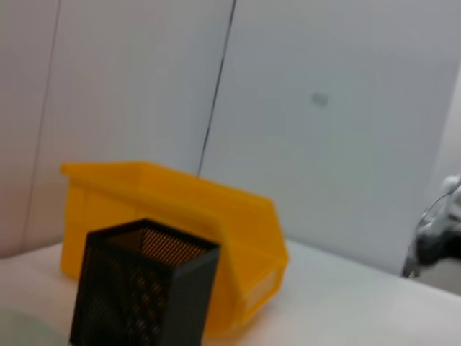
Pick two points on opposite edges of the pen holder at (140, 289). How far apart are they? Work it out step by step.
True size ≈ 9.4 cm
Opposite edges: (79, 277), (210, 299)
Apparent size = sqrt((210 - 79)^2 + (299 - 277)^2) = 133 px
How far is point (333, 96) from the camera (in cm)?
74.8
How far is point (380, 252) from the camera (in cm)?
74.1
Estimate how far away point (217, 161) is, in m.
0.828
